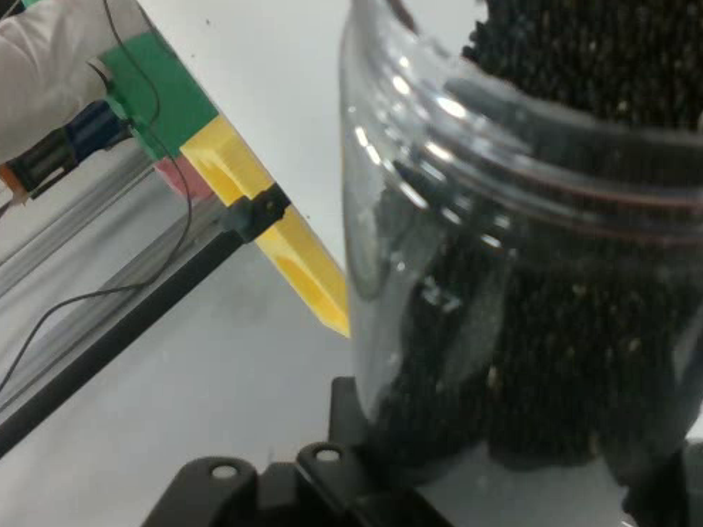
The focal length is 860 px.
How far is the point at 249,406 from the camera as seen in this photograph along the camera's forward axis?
4.640 feet

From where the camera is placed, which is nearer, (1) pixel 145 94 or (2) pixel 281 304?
(2) pixel 281 304

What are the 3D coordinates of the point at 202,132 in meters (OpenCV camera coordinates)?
(-0.169, -0.148, 0.972)

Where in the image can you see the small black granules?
(629, 19)

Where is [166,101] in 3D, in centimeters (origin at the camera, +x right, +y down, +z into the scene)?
(-45.9, -40.4, 214.0)

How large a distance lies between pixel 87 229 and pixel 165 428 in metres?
1.504

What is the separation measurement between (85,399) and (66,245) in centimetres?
118.6

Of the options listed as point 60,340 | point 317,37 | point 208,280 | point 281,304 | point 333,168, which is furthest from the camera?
point 60,340

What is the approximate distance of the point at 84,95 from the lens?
2.008 metres

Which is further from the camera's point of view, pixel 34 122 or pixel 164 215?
pixel 164 215

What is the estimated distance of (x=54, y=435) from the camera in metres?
1.781

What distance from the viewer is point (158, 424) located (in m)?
1.555

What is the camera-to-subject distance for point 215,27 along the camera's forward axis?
558 millimetres

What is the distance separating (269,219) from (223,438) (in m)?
0.722

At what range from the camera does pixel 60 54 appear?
69.00 inches

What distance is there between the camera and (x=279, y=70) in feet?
1.713

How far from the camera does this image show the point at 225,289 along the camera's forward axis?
1784mm

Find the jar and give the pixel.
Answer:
(530,290)

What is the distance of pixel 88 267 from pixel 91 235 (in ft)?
0.811
